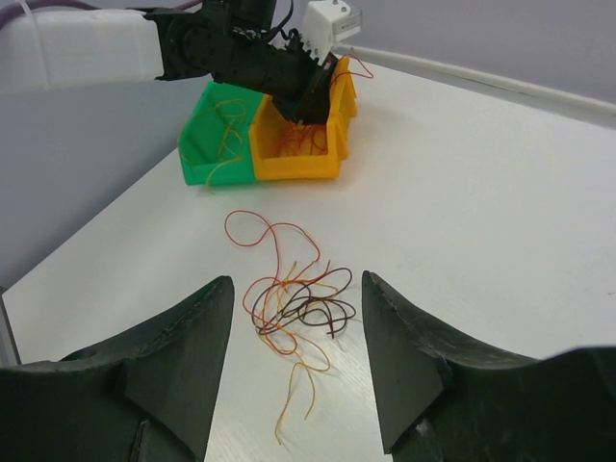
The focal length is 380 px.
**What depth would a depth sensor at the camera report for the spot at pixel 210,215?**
Approx. 554 mm

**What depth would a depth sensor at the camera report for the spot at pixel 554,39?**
Approx. 452 mm

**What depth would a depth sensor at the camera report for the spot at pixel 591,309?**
Approx. 331 mm

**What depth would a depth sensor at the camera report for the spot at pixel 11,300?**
Approx. 584 mm

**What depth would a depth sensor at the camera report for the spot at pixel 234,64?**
Approx. 400 mm

